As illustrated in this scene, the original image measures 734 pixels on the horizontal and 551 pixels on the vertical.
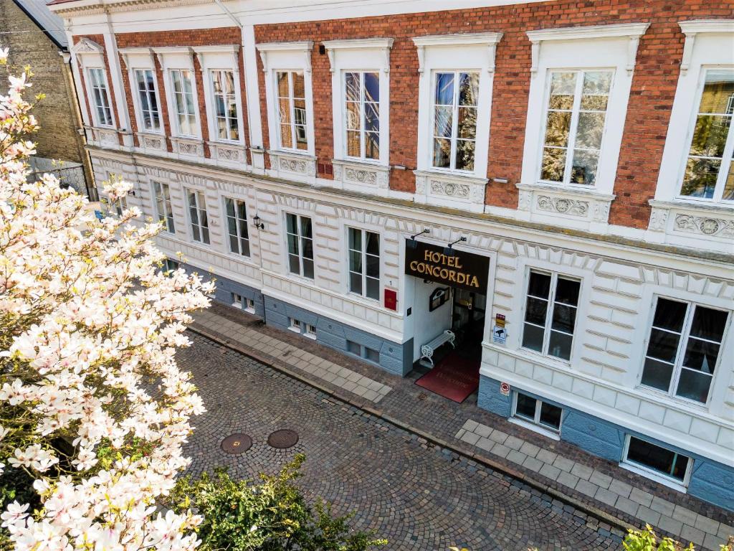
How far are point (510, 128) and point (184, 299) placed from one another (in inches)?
289

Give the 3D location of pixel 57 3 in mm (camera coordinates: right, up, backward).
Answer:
(-12092, 10607, -20031)

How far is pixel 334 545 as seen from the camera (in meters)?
6.69

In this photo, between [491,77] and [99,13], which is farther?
[99,13]

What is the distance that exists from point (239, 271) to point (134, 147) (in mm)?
6783

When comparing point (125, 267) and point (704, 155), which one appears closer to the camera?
point (125, 267)

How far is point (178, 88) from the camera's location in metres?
17.4

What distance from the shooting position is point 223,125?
54.7 ft

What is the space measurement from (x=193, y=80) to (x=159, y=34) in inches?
83.3

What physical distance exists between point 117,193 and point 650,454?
11.8 meters

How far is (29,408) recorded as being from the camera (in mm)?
5117

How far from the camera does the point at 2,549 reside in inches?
192

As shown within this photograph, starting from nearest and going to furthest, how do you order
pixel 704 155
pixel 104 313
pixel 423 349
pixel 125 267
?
1. pixel 104 313
2. pixel 125 267
3. pixel 704 155
4. pixel 423 349

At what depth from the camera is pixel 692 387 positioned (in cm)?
1006

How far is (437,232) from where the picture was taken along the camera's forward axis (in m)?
12.5

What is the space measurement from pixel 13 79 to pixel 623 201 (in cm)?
997

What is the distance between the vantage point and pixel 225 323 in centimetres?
1800

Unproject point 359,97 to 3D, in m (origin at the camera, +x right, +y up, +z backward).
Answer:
(-0.19, 4.52, -13.02)

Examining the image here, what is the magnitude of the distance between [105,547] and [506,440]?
9929 millimetres

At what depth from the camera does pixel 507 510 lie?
410 inches

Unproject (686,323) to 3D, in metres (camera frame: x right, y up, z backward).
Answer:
(6.05, -0.90, -9.70)

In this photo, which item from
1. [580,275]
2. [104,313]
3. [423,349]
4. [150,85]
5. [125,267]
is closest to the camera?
[104,313]

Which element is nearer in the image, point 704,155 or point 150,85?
point 704,155
